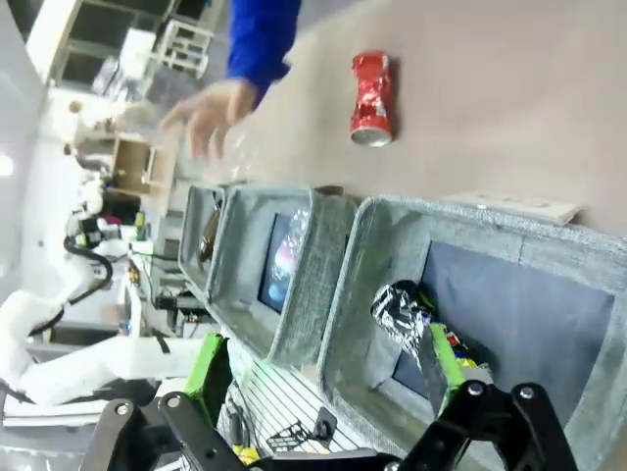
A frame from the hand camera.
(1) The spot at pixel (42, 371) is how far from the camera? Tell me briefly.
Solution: Close to 668 mm.
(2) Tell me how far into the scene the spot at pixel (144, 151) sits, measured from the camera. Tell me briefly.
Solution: I'd estimate 2305 mm.
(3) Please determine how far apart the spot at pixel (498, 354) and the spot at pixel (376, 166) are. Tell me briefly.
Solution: The distance is about 278 mm.
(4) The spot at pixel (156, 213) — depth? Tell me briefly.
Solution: The depth is 2149 mm.
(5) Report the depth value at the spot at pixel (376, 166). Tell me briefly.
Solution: Roughly 456 mm.
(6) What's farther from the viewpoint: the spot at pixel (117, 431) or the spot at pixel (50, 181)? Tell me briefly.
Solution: The spot at pixel (50, 181) lies farther out.
